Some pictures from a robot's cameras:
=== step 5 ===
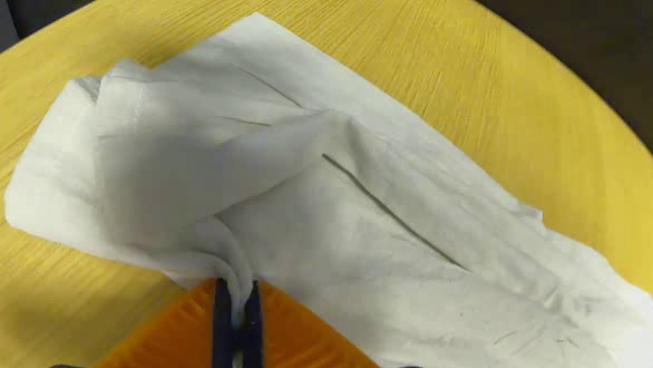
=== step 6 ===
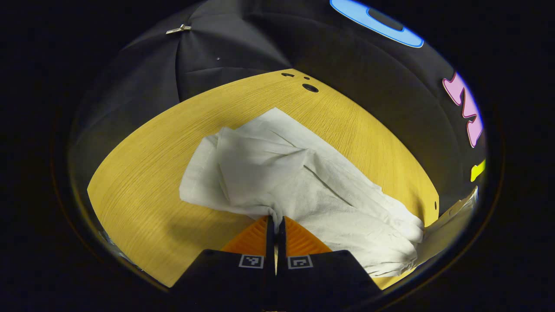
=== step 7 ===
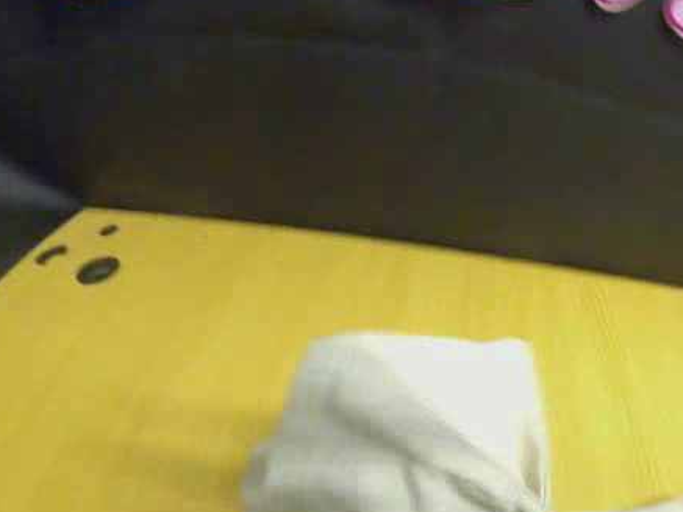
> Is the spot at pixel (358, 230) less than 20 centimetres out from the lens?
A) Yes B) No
B) No
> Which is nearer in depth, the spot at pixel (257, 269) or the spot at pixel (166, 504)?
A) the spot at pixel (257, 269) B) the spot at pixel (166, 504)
B) the spot at pixel (166, 504)
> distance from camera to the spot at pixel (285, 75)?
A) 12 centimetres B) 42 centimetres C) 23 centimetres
B) 42 centimetres
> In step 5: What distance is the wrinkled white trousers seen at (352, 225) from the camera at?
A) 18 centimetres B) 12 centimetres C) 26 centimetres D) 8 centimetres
A) 18 centimetres
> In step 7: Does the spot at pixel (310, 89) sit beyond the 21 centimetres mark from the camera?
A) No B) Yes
B) Yes
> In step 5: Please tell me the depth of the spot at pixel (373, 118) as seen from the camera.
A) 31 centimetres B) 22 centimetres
B) 22 centimetres
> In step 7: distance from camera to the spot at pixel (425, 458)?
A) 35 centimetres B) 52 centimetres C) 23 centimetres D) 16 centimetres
D) 16 centimetres
